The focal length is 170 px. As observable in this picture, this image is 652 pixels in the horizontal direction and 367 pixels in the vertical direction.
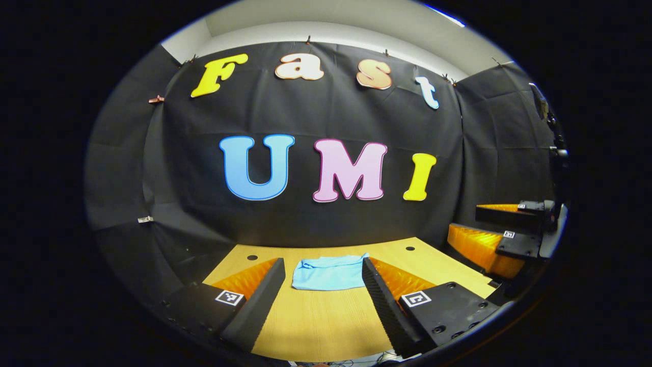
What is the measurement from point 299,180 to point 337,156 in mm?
200

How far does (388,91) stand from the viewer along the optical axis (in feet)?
2.195

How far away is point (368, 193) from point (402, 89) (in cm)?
67.4

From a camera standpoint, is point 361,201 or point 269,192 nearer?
point 269,192

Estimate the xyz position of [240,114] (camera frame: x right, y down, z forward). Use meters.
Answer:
(-0.387, -0.356, 0.570)

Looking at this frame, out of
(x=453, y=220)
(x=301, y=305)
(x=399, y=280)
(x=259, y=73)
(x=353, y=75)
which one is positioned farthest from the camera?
(x=453, y=220)

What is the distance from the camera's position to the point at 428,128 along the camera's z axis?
29.61 inches

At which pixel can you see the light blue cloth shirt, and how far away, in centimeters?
[328,273], 59.6 centimeters

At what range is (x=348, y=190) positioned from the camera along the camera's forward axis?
0.744m

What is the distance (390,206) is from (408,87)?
77.2 cm

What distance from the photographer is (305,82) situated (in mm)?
610

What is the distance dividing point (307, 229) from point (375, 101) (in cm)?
78.3

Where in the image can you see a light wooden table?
(316,326)

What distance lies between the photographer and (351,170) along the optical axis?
72.1cm

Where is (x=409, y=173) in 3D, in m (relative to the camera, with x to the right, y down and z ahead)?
(0.421, -0.082, 0.791)

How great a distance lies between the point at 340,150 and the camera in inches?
27.16

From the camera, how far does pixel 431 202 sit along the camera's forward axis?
34.56 inches

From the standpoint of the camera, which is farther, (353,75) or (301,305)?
(353,75)

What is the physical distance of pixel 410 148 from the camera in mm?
759
